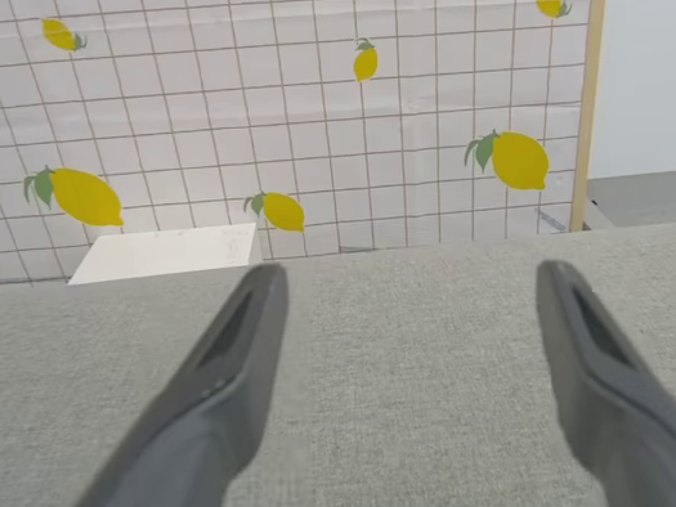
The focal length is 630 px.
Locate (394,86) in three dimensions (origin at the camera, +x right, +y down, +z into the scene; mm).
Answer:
(71, -216, 804)

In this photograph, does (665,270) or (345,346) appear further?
(665,270)

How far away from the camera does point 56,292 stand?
15.01 inches

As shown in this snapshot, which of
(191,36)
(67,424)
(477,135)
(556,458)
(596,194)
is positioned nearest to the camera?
(556,458)

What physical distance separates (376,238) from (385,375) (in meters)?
0.65

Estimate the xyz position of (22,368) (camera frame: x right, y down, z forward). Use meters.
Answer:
(-0.148, 0.053, 0.304)

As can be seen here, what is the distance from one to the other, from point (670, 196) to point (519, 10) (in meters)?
0.54

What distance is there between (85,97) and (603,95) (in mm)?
772

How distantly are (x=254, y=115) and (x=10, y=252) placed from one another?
0.40 metres

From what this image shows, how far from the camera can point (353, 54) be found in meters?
0.78

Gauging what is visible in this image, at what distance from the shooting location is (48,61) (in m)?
0.78

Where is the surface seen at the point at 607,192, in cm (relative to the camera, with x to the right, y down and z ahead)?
(47.4, -11.0, 108.7)

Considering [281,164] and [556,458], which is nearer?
[556,458]

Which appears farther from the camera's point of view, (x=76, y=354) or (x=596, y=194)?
(x=596, y=194)

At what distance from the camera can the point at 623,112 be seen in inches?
39.82

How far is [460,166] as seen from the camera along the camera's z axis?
2.828ft

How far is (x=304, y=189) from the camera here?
87.5cm

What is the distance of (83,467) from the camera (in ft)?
0.79

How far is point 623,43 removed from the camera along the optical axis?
3.129 ft

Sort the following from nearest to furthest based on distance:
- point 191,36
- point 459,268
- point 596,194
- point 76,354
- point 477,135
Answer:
point 76,354 < point 459,268 < point 191,36 < point 477,135 < point 596,194

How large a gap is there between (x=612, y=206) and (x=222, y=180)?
69.1 centimetres

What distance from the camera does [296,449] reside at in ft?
0.78

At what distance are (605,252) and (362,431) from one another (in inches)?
7.73
